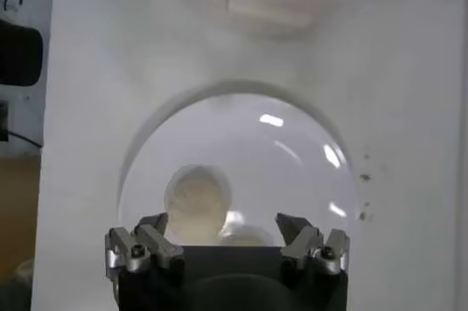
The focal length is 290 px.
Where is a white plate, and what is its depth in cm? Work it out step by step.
Position in the image: (246, 136)
Edge pixels: (129, 167), (350, 171)
Span in pixels = sqrt((350 - 129)^2 + (171 - 167)^2) = 221 px
True span: about 28.9 cm
Distance from the camera = focal length * true span / span in pixels = 290 * 28.9 / 221 = 37.9 cm
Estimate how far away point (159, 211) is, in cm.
37.0
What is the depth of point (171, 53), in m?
0.385
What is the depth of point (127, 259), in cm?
14.3
